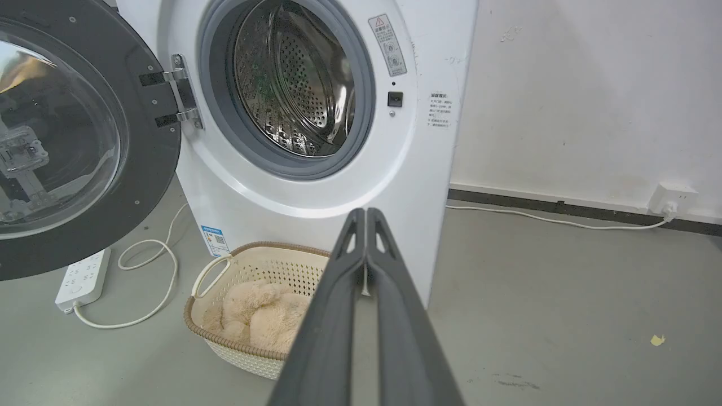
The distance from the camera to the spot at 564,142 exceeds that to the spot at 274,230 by 202 mm.
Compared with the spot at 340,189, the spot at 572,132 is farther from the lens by 281 mm.
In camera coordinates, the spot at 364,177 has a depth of 507 mm.
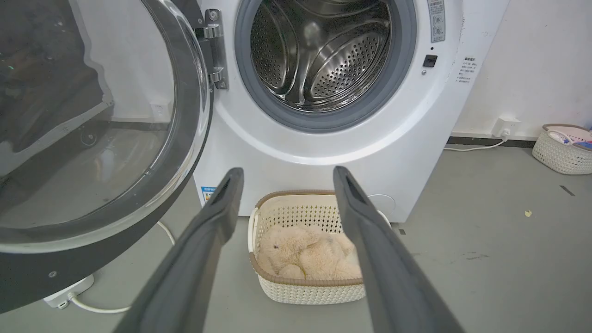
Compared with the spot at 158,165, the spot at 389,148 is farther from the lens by 216 mm.
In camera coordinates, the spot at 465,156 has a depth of 1055 mm.
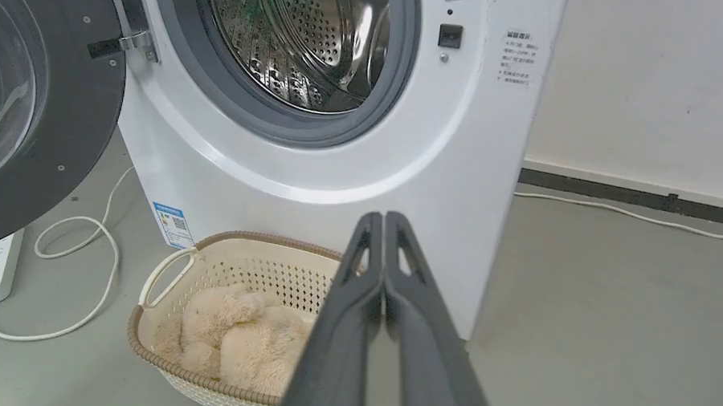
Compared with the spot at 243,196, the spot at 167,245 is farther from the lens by 222 mm.
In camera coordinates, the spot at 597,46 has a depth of 785 mm.
